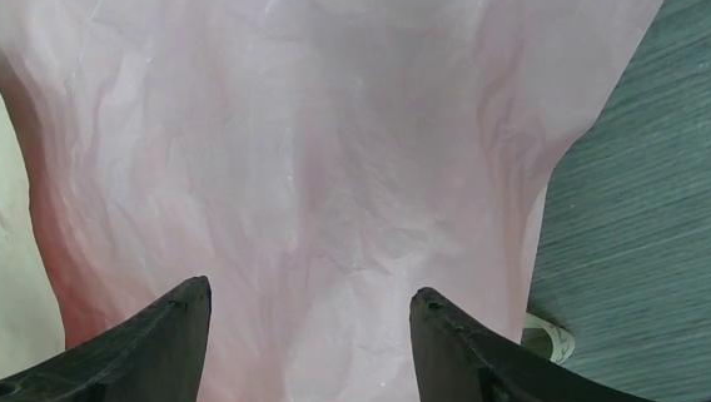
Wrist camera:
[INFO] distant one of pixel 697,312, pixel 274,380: pixel 274,380
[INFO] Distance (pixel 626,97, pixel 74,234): 26.6cm
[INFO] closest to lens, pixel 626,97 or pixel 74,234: pixel 626,97
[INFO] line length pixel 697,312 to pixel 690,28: 10.2cm
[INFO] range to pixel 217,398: 28.7cm
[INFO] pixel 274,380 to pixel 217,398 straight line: 4.2cm
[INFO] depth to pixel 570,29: 19.5cm
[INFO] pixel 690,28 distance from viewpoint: 18.5cm
